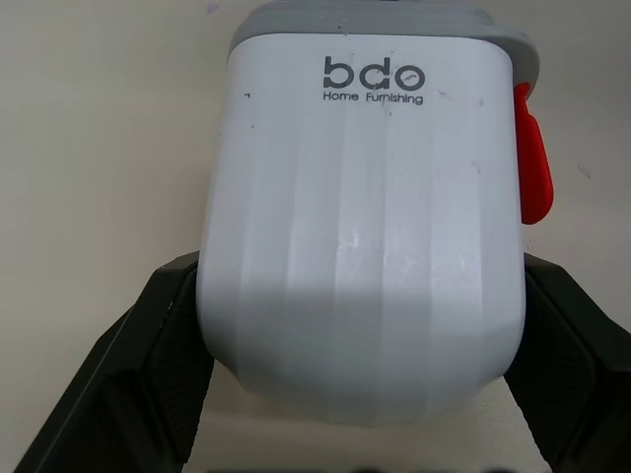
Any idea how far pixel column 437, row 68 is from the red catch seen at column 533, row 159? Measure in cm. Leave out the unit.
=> 3
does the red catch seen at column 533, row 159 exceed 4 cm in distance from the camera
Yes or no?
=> Yes.
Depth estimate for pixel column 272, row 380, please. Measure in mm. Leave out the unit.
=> 67
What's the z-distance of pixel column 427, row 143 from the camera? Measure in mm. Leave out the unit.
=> 69
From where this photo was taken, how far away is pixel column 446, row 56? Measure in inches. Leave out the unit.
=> 3
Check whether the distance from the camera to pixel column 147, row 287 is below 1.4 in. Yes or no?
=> No.
